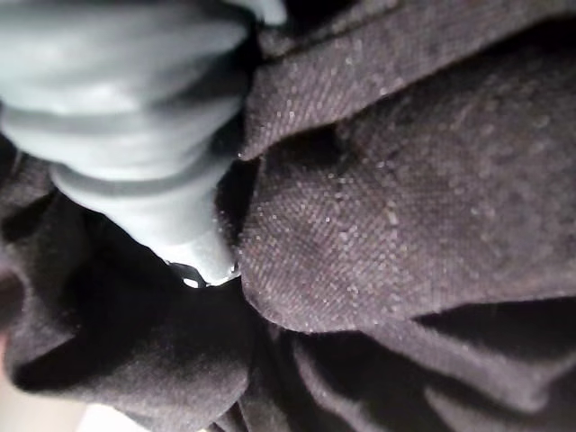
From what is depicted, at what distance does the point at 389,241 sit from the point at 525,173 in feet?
0.086

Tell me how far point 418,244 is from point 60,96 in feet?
0.233

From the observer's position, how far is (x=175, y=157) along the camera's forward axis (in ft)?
0.179

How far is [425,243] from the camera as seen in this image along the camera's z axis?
0.200 ft

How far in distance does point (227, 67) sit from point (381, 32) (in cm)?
2.7

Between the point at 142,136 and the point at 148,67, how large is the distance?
11 millimetres

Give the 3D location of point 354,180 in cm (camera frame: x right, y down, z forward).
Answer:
(1.7, -1.0, 5.9)

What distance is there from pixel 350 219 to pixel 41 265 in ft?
0.235

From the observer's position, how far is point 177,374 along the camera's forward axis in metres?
0.075

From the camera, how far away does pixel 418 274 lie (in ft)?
0.207

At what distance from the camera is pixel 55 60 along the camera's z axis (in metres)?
0.040

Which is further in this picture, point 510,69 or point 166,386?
point 166,386

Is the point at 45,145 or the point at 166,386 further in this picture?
the point at 166,386

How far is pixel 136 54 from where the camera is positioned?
42mm

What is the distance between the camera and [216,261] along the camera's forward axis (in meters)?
0.072

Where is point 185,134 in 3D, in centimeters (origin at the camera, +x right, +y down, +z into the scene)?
(-1.6, -1.7, 5.2)

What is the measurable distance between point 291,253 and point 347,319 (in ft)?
0.069

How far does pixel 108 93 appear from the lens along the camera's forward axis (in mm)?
44

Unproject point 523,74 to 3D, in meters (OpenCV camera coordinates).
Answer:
(0.043, -0.027, 0.049)

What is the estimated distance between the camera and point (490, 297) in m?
0.062

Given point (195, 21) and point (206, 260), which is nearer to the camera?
point (195, 21)
